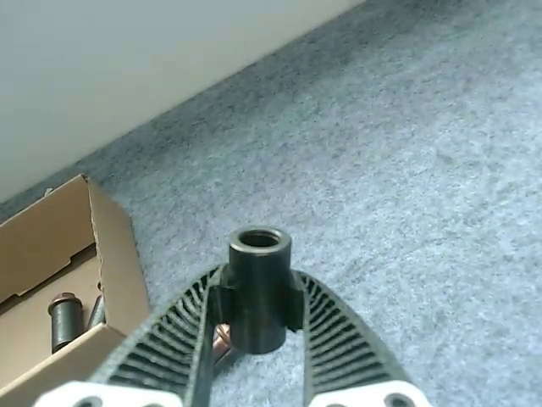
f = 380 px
### What is the distance between the camera and the dark sleeve at (260, 289)?
(A) 15.1 centimetres
(B) 10.5 centimetres
(B)

### What is the distance between the camera and the spot at pixel (260, 206)?
(A) 27.9 centimetres
(B) 14.5 centimetres
(A)

### What is the distance between the camera and the spot at pixel (58, 181)?
(A) 30.1 centimetres
(B) 42.8 centimetres
(C) 60.7 centimetres
(B)

### What is the distance between the camera and the spot at pixel (493, 199)?
(A) 21.3 centimetres
(B) 13.2 centimetres
(A)

### What is the distance between the camera and the spot at pixel (25, 62)?
(A) 66.2 centimetres
(B) 20.6 centimetres
(C) 36.9 centimetres
(D) 118.8 centimetres
(C)

### What is the distance between the camera and the spot at pixel (356, 43)?
(A) 37.7 centimetres
(B) 55.4 centimetres
(A)

